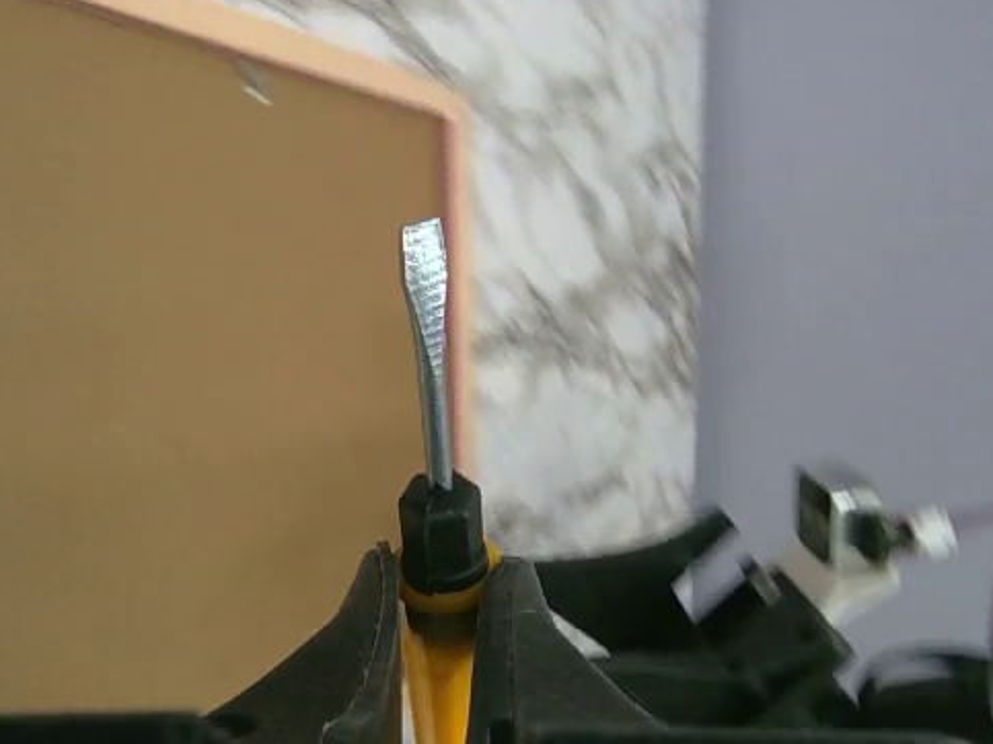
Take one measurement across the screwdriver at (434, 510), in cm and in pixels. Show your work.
Actual size ≈ 1.3 cm
Edges: (399, 510), (482, 510)
Size in the image = 482 - 399 = 83 px
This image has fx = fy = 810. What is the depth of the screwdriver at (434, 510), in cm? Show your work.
Distance = focal length × actual size / size in the image = 810 × 1.3 / 83 = 12.7 cm
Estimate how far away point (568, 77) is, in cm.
55.8
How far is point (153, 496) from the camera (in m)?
0.33
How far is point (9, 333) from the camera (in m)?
0.28
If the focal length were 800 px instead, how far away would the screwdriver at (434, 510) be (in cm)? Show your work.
Distance = focal length × actual size / size in the image = 800 × 1.3 / 83 = 12.5 cm
